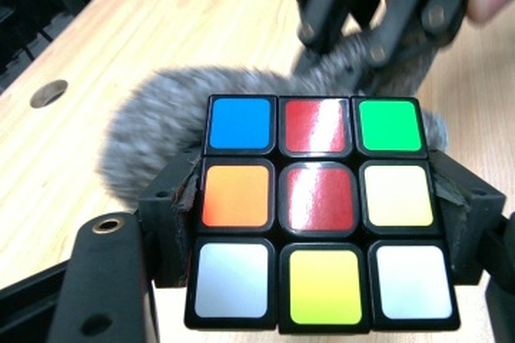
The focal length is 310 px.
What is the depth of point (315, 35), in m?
0.138
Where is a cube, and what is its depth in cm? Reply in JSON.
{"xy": [315, 210], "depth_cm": 8.1}
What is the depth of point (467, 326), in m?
0.162
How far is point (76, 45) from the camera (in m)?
0.443
